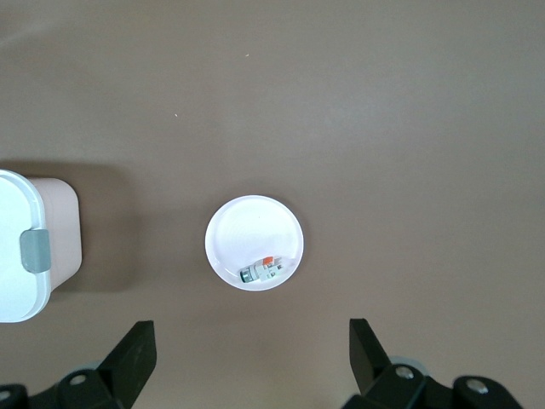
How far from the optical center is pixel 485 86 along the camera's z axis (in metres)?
0.579

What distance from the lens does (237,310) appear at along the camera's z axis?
0.659 m

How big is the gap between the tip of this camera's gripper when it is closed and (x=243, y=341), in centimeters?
55.1

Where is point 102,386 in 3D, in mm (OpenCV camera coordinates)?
(-53, 56, 101)

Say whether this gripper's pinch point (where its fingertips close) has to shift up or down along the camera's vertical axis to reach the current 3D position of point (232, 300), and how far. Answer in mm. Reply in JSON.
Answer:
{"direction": "down", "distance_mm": 128}

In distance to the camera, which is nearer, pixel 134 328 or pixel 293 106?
pixel 134 328

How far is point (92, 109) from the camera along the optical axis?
60.7 cm

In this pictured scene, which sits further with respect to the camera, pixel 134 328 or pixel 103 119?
pixel 103 119

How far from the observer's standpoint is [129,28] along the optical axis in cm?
58.3

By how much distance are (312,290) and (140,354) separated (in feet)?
1.777

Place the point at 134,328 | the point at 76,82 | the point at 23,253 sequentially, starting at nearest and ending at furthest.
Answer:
the point at 134,328
the point at 23,253
the point at 76,82

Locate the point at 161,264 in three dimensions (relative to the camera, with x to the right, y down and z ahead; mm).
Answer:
(-223, 116, 649)

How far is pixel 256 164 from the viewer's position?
2.011 ft

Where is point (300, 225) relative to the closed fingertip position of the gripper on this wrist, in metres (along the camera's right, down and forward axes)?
(0.059, -0.023, 0.455)

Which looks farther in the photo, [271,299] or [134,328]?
[271,299]

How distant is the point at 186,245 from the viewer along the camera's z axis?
64.2 cm

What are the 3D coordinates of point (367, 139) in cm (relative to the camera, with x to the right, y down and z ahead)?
(17.0, -12.1, 60.0)

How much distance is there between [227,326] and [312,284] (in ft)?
0.635

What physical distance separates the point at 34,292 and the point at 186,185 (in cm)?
29.2

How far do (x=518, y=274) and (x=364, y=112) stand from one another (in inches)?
17.00

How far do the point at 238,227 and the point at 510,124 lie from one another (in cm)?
52.9

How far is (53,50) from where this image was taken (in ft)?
1.945

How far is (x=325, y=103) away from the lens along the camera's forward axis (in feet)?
1.943

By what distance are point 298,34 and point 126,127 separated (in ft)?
1.165

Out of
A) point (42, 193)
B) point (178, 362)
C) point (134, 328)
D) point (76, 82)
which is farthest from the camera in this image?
point (178, 362)

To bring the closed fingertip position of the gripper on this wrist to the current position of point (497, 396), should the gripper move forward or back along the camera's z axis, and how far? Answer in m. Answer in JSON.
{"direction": "back", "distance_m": 0.073}

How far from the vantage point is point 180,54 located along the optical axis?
0.587m
